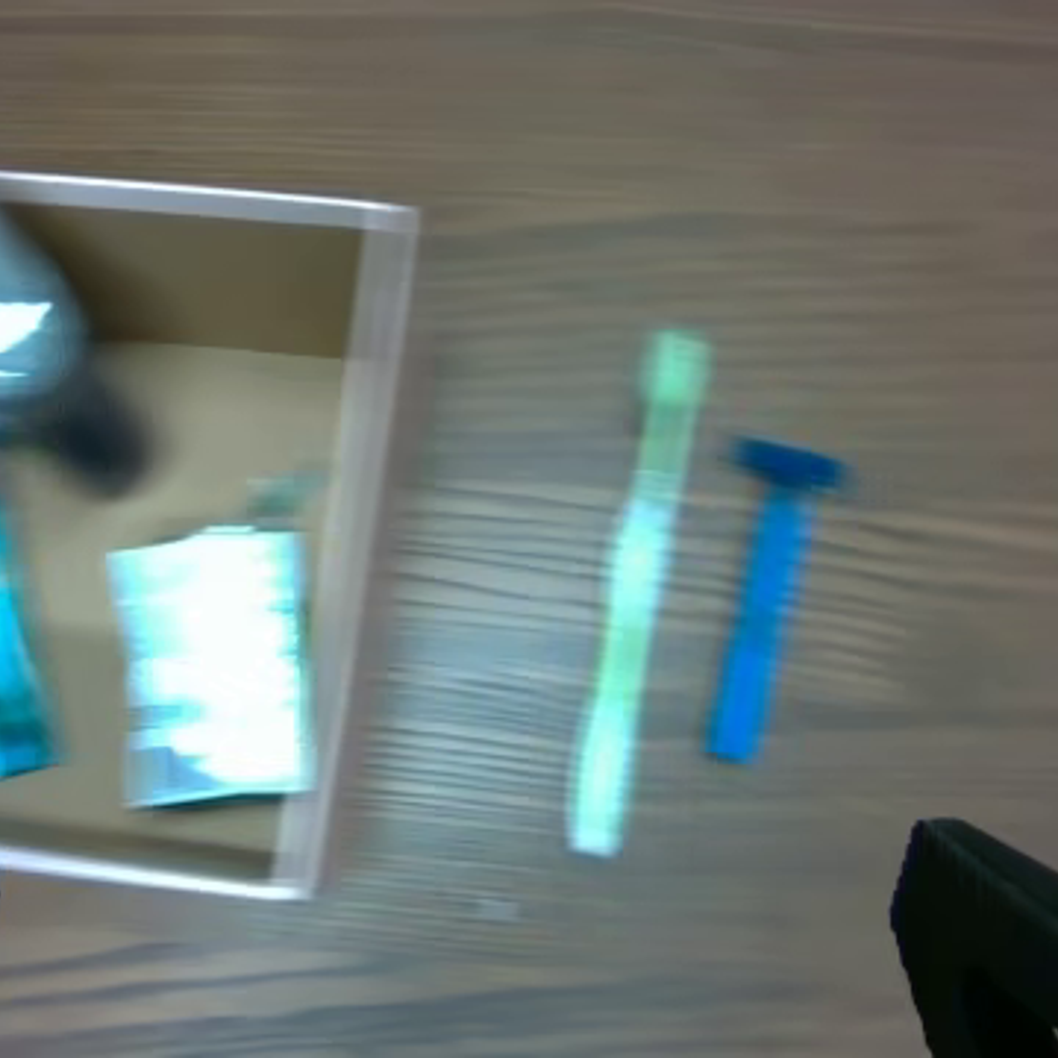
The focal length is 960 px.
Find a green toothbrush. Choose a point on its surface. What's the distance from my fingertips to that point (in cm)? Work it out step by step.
Where the fingertips would meet: pixel (424, 875), depth ≈ 9.5 cm
Green toothbrush: pixel (674, 380), depth ≈ 34.2 cm
Ahead = object depth - fingertip depth = 34.2 - 9.5 = 24.7 cm
Right of the fingertips ≈ 8.9 cm
Down from the fingertips ≈ -8.7 cm
Straight-line distance = √(ahead² + right² + down²) = √(24.7² + 8.9² + (-8.7)²) = 27.7 cm
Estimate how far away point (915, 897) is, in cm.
9.0
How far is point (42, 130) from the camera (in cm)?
40.8
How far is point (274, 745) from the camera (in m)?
0.302
